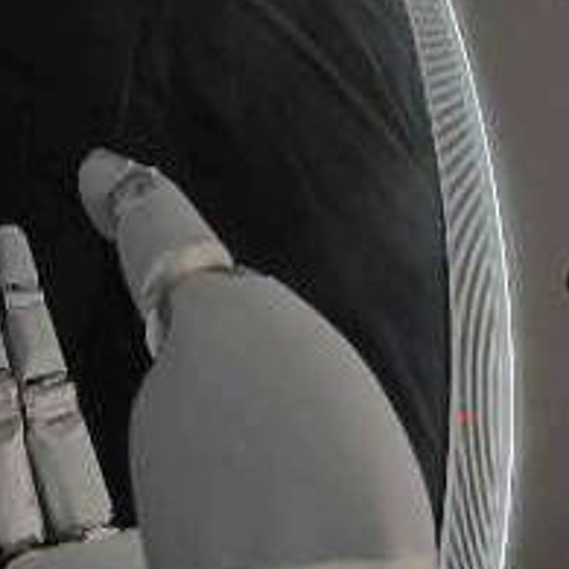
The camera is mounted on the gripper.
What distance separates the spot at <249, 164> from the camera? ~32.4 inches
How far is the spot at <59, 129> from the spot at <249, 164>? ~15.8 inches
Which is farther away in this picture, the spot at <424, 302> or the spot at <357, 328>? the spot at <424, 302>
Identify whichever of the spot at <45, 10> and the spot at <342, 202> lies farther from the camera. the spot at <342, 202>
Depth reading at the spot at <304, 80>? ~41.5 inches
